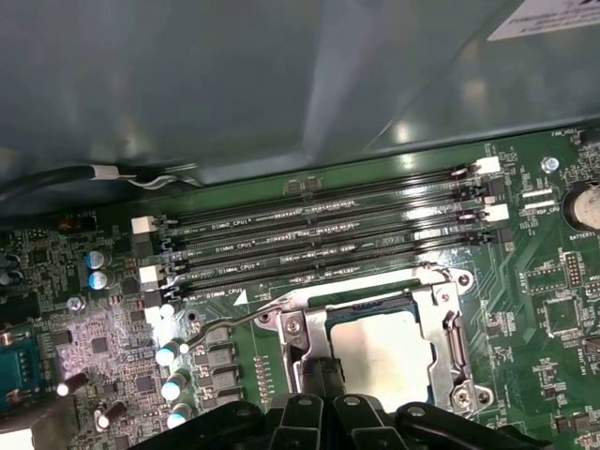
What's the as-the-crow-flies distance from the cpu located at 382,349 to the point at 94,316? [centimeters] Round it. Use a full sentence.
Measured in 3D, the distance from the cpu located at 382,349 to the point at 94,316 is 13 centimeters.

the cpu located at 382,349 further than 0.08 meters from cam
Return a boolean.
True

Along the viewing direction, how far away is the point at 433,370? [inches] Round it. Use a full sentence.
The distance from the camera to the point at 433,370 is 7 inches.

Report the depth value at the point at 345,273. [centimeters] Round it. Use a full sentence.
Seen from the camera, the point at 345,273 lies at a depth of 17 centimeters.

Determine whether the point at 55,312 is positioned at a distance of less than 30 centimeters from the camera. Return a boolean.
True

